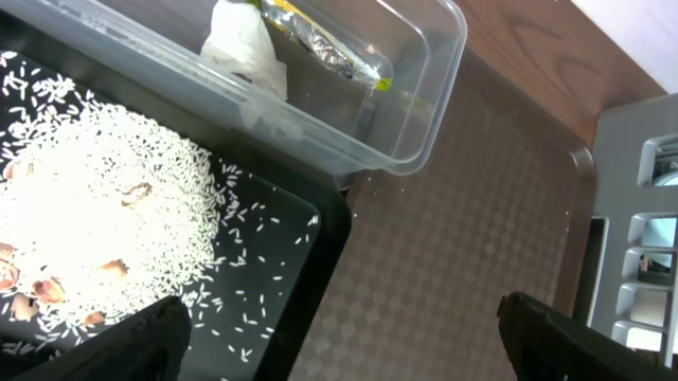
Should you shift left or right to be lined up with the white tissue?
left

Could you tell me how far to the left or right the brown tray located at (469, 234) is from the fingers? (Unit: cm) Number only. Positive means right.
+13.2

Work out how far left or right the black tray located at (295, 199) is from the claw. (Unit: cm) Number only. Positive means right.
-3.8

